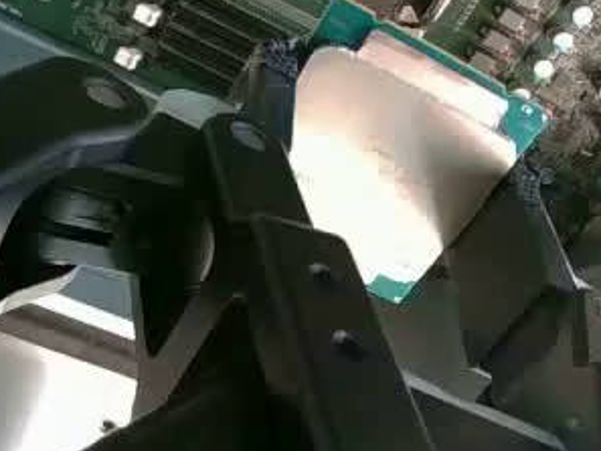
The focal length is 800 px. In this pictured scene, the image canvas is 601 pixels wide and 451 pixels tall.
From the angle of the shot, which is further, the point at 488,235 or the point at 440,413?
the point at 488,235

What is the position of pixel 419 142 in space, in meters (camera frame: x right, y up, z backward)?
(0.022, 0.015, -0.145)

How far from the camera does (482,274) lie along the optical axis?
0.14 metres

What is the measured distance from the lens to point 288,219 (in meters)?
0.10

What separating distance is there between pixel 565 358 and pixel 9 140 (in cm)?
7.9

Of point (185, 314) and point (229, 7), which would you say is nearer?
point (185, 314)

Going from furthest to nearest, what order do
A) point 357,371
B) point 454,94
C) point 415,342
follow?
point 415,342, point 454,94, point 357,371

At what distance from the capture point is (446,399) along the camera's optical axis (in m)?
0.09

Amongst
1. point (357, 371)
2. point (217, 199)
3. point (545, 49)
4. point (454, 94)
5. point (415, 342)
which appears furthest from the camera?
point (545, 49)

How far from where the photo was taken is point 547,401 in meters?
0.11

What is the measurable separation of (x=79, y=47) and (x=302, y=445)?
0.966ft

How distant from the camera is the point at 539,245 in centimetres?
13.4

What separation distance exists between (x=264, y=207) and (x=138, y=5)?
226 mm

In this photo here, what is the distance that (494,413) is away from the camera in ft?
0.31

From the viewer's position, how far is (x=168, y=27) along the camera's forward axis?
321 millimetres

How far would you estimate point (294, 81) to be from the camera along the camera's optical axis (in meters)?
0.13

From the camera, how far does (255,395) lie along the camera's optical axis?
0.08 m

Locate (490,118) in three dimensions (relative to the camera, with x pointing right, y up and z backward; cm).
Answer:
(3.4, 1.9, -14.3)

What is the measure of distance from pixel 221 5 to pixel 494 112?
0.20m

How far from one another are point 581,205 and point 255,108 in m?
0.28

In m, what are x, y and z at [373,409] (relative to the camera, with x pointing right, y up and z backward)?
(0.007, -0.017, -0.073)

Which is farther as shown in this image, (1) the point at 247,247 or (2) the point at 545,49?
(2) the point at 545,49
